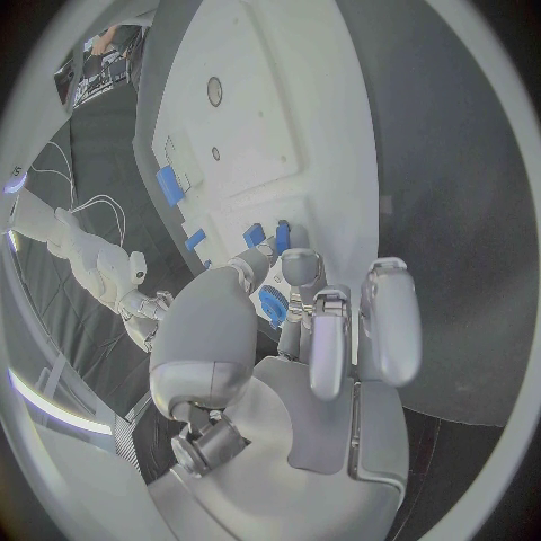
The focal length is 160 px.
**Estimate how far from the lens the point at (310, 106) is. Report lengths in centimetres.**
Roughly 7.2 centimetres from the viewpoint.

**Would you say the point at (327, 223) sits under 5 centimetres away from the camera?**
No

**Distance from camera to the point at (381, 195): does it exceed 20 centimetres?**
No

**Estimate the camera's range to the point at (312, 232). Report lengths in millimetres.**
About 121 millimetres.

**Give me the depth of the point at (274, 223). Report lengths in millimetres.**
Close to 139 millimetres.

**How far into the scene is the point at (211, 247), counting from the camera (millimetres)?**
The point at (211, 247) sits about 269 millimetres away.

